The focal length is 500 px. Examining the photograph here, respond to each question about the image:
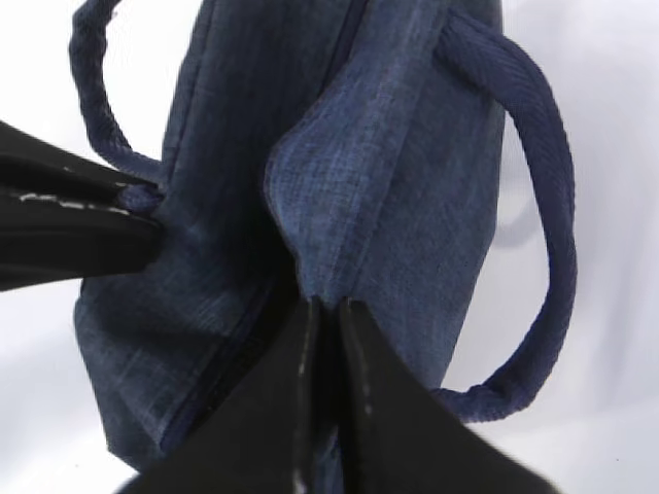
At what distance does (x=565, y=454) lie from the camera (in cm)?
26.9

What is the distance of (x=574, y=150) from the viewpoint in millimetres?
324

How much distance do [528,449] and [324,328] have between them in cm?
21.6

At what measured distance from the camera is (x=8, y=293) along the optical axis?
13.73 inches

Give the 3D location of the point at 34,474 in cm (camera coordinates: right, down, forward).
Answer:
(-18.1, 15.0, 30.9)

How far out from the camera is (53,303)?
341 millimetres

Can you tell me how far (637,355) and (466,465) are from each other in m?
0.269

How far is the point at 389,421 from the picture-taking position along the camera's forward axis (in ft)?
0.235

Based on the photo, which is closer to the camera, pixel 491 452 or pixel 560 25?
pixel 491 452

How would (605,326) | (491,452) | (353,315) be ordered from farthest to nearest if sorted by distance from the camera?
(605,326), (353,315), (491,452)

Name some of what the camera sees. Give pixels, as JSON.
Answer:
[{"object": "lunch bag", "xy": [371, 185]}, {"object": "loop handle", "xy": [536, 207]}]

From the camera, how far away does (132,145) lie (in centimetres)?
36.9

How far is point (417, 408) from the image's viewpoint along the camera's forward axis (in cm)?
7.5

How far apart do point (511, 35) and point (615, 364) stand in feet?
0.735

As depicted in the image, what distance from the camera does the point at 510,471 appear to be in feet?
0.194

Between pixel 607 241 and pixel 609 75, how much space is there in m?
0.114

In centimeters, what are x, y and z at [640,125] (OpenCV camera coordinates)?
(19.4, -6.5, 32.0)

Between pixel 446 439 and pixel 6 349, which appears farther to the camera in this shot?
pixel 6 349
